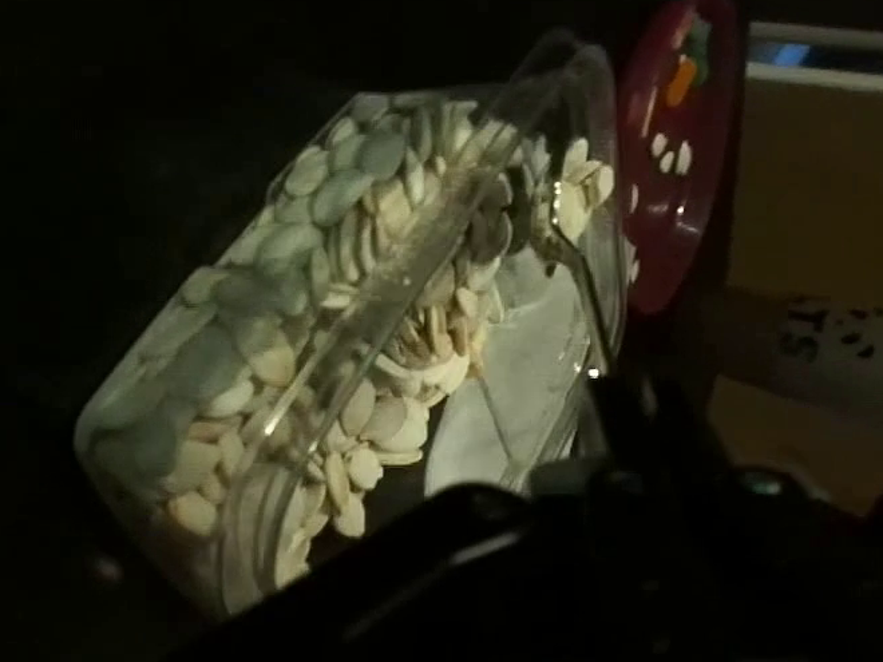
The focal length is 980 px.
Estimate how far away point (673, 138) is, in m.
0.57
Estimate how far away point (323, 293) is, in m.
0.23
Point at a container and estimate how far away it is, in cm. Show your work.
Position in the image: (376, 297)
Opposite edges: (183, 590), (612, 87)
Span in pixels = sqrt((612 - 183)^2 + (590 - 87)^2) = 661 px
Physical span ≈ 17.1 cm
Distance = focal length * physical span / span in pixels = 980 * 17.1 / 661 = 25.4 cm
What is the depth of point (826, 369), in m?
0.65
